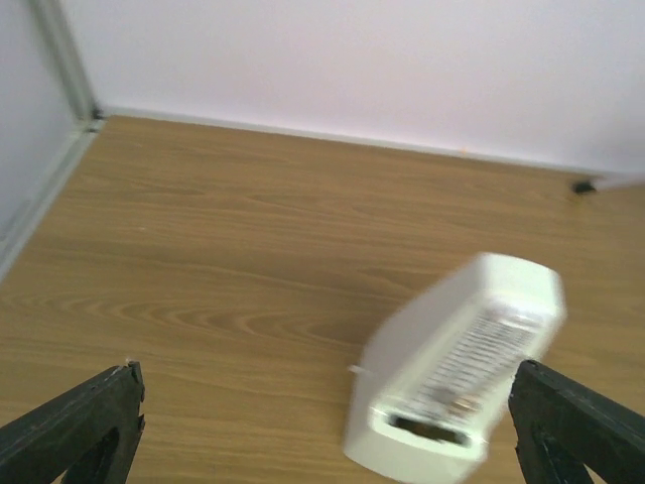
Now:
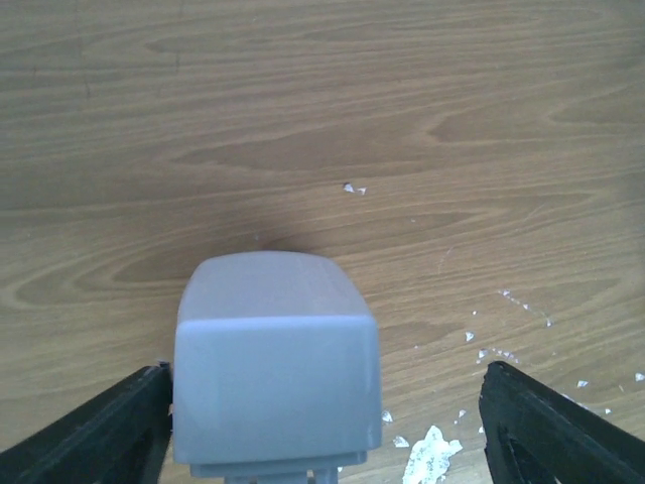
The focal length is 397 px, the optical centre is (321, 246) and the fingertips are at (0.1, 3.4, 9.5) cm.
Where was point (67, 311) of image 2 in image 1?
[274, 341]
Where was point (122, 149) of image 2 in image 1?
[328, 257]
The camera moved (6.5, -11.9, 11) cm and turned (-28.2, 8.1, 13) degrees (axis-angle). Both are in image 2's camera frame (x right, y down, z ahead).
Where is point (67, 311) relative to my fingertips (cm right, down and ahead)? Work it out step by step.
In image 1: (274, 341)
Lens distortion: small
With the camera's turn undone = (274, 341) rotated by (28.2, -8.1, -13) degrees = (216, 158)
Disparity in y = 158 − 311 = -153 px
Pixels from centre = 158 − 246 = -88 px
Depth = (focal length × move down − pixels from centre × move ahead) / disparity = (397 × (-11.9) − (-88) × 11) / (-153) = (-4724.3 − (-968)) / (-153) = -3756.3 / (-153) = 24.6 cm
Right of the camera ≈ -16.0 cm
Down from the camera ≈ 4.1 cm
From the fingertips = (right, down, depth) − fingertips = (-16.0, 4.1, 24.6) − (0.1, 3.4, 9.5) = (-16.1, 0.7, 15.1) cm
Between the fingers? no
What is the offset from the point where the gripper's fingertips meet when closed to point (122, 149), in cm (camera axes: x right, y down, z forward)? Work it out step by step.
In image 1: (328, 257)
Lens distortion: small
With the camera's turn undone = (328, 257) rotated by (28.2, -8.1, -13) degrees = (247, 53)
Disparity in x = 247 − 122 = 125 px
Pixels from centre = 247 − 321 = -74 px
Depth = (focal length × move right − pixels from centre × move ahead) / disparity = (397 × 6.5 − (-74) × 11) / 125 = (2580.5 − (-814)) / 125 = 3394.5 / 125 = 27.2 cm
Right of the camera = (x − centre x) × depth / focal length = (122 − 321) × 27.2 / 397 = -13.6 cm
Down from the camera = (y − centre y) × depth / focal length = (149 − 246) × 27.2 / 397 = -6.6 cm
From the fingertips = (right, down, depth) − fingertips = (-13.6, -6.6, 27.2) − (0.1, 3.4, 9.5) = (-13.7, -10.0, 17.7) cm
Between the fingers? no
